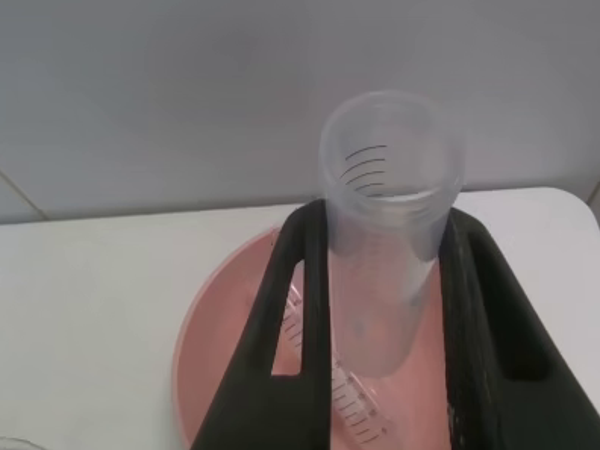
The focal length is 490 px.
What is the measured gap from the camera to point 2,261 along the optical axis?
14.10 inches

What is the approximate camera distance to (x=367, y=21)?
23.2 centimetres

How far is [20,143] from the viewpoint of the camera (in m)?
0.310

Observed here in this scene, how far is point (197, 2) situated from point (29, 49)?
0.296 ft

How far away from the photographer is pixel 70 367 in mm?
306

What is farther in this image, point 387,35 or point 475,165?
point 475,165

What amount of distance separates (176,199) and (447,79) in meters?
0.199

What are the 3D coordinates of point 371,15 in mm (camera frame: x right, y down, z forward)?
(34, -97, 230)

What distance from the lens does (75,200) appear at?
35.6cm

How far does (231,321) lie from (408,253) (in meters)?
0.151

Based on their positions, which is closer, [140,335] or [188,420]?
[188,420]

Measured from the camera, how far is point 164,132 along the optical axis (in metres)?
0.299

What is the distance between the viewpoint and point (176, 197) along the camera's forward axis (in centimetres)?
35.2

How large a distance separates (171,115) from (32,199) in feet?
0.456

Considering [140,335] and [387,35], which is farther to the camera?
[140,335]

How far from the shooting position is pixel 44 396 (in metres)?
0.298

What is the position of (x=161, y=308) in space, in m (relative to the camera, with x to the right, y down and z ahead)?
(-0.088, 0.053, 0.320)

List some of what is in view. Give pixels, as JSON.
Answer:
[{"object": "bowl", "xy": [217, 370]}]
